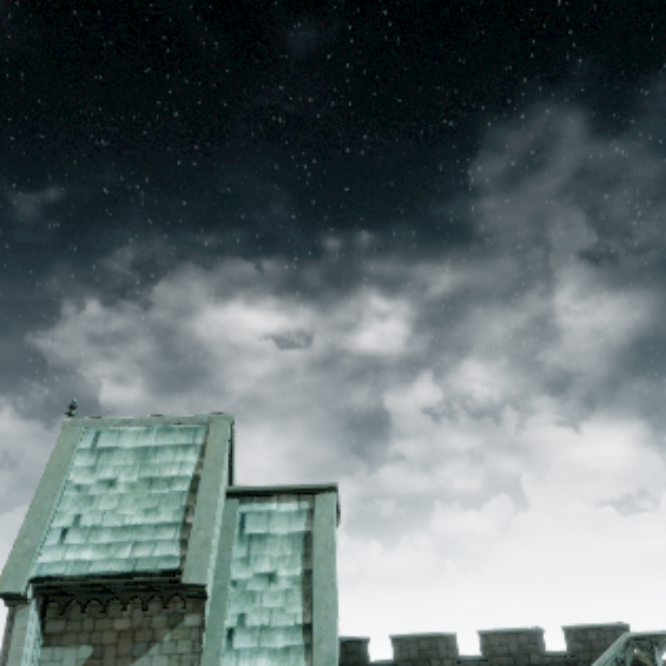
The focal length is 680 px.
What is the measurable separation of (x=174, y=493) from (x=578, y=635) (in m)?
15.4

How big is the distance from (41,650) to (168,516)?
4484 mm

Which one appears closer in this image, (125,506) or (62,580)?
(62,580)

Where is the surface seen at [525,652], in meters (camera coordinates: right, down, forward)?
(6.98, 11.55, 24.03)

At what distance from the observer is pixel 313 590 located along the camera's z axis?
19529 mm

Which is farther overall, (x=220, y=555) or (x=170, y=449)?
(x=170, y=449)

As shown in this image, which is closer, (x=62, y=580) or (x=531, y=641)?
(x=62, y=580)

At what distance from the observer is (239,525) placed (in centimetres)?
2149

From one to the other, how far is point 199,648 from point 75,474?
22.4ft

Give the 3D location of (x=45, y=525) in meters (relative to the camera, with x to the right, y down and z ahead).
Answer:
(-8.13, 5.54, 19.95)

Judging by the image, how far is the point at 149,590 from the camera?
61.5ft

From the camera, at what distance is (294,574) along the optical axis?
20.2 meters

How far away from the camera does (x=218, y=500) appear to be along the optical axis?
66.9ft

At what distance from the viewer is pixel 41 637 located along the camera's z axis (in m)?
18.4

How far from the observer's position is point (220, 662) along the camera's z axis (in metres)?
18.1

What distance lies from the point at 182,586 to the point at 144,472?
4439 millimetres

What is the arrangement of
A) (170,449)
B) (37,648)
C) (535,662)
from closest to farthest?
(37,648)
(170,449)
(535,662)

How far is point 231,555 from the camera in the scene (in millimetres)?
20535

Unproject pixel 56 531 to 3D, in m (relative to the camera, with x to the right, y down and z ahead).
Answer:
(-7.87, 5.74, 20.01)

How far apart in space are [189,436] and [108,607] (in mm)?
5652

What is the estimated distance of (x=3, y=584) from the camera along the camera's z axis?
60.8 ft

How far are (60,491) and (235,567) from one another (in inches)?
227

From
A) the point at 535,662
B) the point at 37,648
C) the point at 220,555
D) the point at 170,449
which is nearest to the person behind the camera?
the point at 37,648
